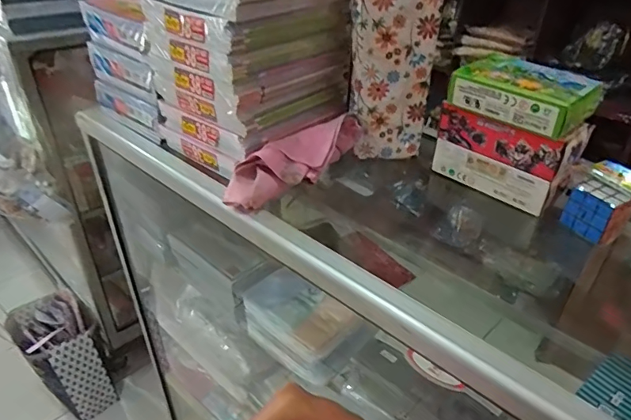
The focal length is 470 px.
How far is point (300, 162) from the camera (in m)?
0.579
